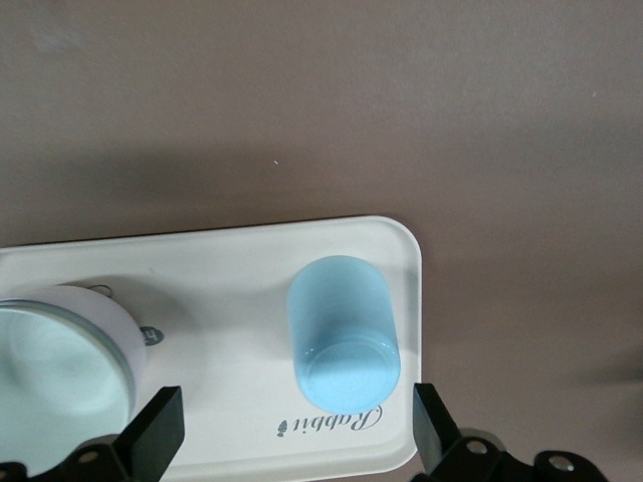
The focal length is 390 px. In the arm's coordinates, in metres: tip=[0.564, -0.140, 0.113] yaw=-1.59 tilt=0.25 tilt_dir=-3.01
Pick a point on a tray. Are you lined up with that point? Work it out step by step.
Tray: at (204, 291)
Spot straight below the gripper: (301, 340)
Error right in the picture: about -0.070 m
Error up in the picture: about -0.007 m, ignoring height (the point only appears above the landing spot because of the viewpoint)
Picture right, in the arm's axes = (cos(yaw), sin(yaw)) = (cos(-1.59), sin(-1.59)) = (-0.019, -1.000)
Picture up, in the arm's axes = (-sin(yaw), cos(yaw)) = (1.000, -0.019)
Move = error right * picture right + error up * picture up = -0.070 * (-0.019, -1.000) + (-0.007) * (1.000, -0.019) = (-0.006, 0.070) m
Goal = tip + move = (0.564, -0.140) + (-0.006, 0.070) = (0.558, -0.070) m
Length of the move = sqrt((-0.006)^2 + 0.070^2) = 0.070 m
Lined up (within 0.02 m)? 0.070 >= 0.02, so no
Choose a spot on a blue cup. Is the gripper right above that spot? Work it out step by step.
Blue cup: at (340, 311)
Spot straight below the gripper: (301, 340)
Error right in the picture: about 0.022 m
Error up in the picture: about 0.009 m
Picture right, in the arm's axes = (cos(yaw), sin(yaw)) = (cos(-1.59), sin(-1.59)) = (-0.019, -1.000)
Picture up, in the arm's axes = (-sin(yaw), cos(yaw)) = (1.000, -0.019)
Move = error right * picture right + error up * picture up = 0.022 * (-0.019, -1.000) + 0.009 * (1.000, -0.019) = (0.009, -0.022) m
Goal = tip + move = (0.564, -0.140) + (0.009, -0.022) = (0.573, -0.162) m
Length of the move = sqrt(0.009^2 + (-0.022)^2) = 0.024 m
Lined up (within 0.02 m)? 0.024 >= 0.02, so no
